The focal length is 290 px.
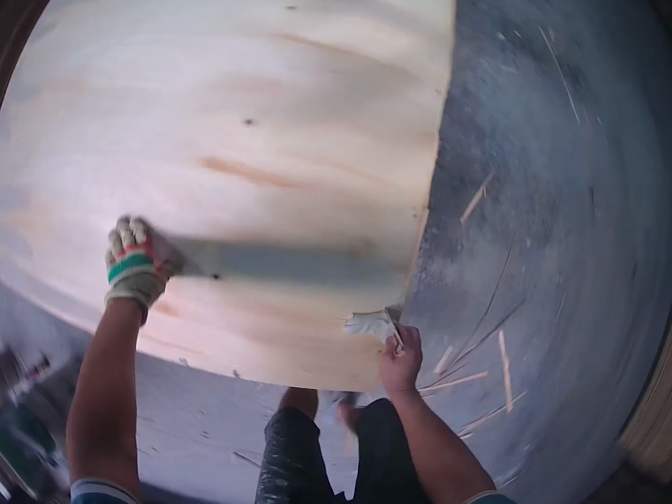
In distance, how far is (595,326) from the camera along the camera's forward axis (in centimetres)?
148.6

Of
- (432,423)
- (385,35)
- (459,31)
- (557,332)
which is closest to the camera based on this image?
(432,423)

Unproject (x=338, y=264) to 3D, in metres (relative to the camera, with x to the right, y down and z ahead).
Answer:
(0.004, 0.024, 0.548)

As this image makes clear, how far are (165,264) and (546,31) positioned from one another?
251.5 cm

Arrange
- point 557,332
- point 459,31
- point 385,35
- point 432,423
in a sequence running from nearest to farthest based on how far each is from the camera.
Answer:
point 432,423 → point 385,35 → point 459,31 → point 557,332

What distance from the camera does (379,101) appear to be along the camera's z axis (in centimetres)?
51.3

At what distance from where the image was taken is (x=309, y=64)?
0.478 meters

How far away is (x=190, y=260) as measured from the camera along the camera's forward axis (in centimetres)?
49.3

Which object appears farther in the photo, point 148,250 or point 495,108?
point 495,108

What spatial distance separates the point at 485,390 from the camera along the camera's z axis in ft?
4.503

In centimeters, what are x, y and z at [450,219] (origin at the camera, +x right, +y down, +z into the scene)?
(49.0, -13.7, 117.1)

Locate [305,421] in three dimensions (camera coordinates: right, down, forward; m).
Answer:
(-0.081, 0.436, 0.648)

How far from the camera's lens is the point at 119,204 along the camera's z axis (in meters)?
0.442

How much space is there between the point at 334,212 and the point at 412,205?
16.0 centimetres

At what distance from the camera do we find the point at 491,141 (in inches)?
45.90

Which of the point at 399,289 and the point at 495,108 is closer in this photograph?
the point at 399,289

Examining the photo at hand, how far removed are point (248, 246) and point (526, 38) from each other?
199.9 centimetres

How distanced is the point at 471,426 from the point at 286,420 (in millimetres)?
1438

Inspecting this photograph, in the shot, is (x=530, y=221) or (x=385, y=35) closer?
(x=385, y=35)

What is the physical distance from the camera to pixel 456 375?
130.4cm

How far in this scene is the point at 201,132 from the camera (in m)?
0.454

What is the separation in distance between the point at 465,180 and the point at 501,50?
0.895m

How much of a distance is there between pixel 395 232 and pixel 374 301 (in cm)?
14.4
